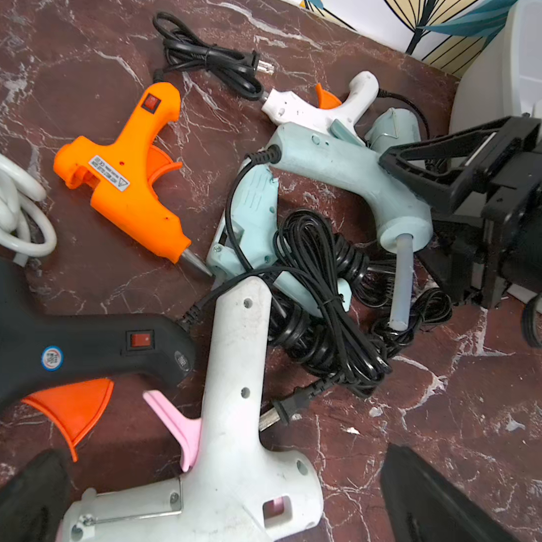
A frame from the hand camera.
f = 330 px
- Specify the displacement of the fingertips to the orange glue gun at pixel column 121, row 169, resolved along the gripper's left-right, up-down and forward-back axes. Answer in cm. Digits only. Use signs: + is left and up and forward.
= [+7.1, +4.4, +17.1]
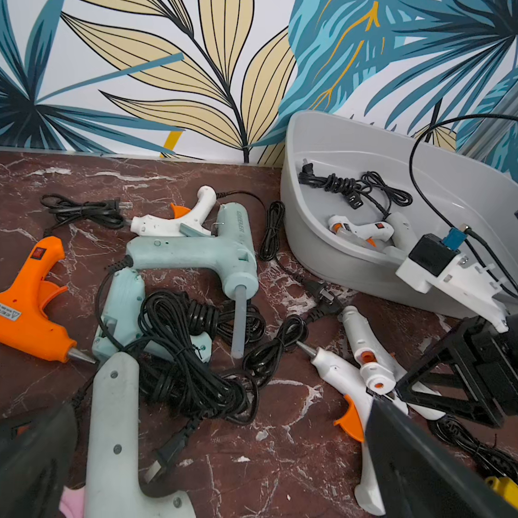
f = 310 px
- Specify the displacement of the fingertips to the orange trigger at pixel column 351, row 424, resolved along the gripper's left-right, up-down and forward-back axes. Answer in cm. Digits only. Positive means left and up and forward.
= [-13.0, -20.5, +13.5]
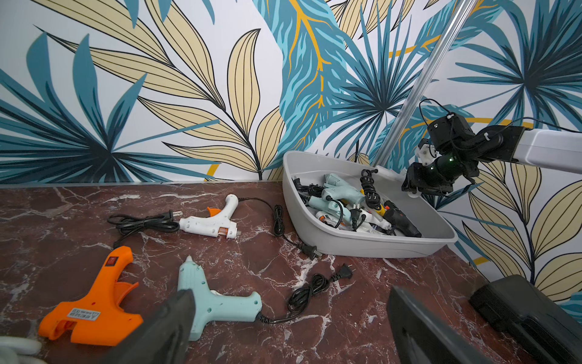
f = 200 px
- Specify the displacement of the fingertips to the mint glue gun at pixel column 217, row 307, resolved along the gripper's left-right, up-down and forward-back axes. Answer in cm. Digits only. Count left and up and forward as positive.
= [+10.0, -18.0, +11.1]
